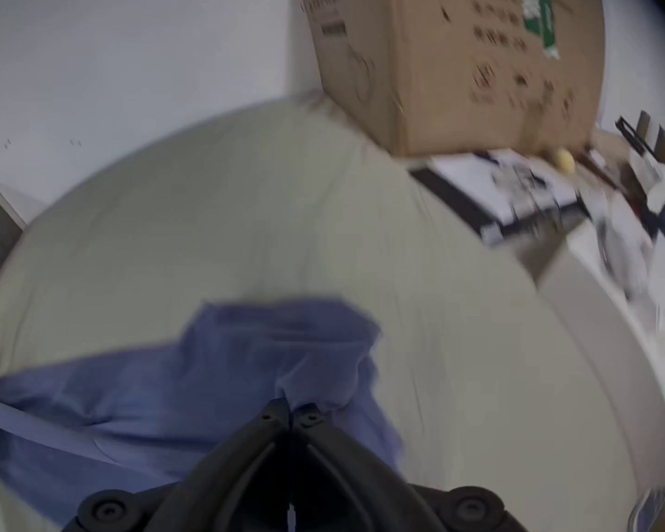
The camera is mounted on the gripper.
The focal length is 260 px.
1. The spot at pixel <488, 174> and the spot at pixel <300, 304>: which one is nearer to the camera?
the spot at pixel <300, 304>
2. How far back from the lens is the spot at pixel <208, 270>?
26.1 centimeters
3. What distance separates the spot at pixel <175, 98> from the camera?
66.4 centimeters
